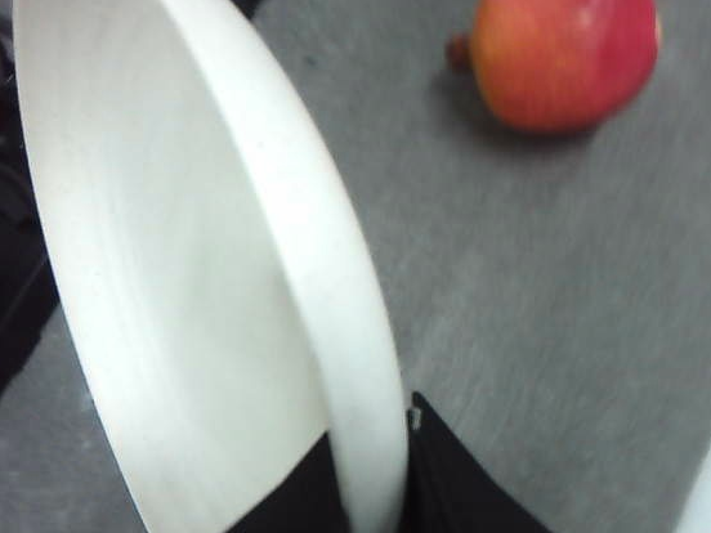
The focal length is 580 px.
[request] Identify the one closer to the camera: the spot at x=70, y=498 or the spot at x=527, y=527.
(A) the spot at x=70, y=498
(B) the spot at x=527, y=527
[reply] (B)
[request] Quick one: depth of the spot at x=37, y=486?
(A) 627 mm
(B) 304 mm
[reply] (B)
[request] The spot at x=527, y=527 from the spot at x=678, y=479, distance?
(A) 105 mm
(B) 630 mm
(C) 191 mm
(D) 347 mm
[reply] (C)
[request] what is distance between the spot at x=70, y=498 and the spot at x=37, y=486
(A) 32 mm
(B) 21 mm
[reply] (B)
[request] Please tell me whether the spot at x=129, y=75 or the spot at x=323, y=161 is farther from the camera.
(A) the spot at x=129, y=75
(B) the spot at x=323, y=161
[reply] (A)
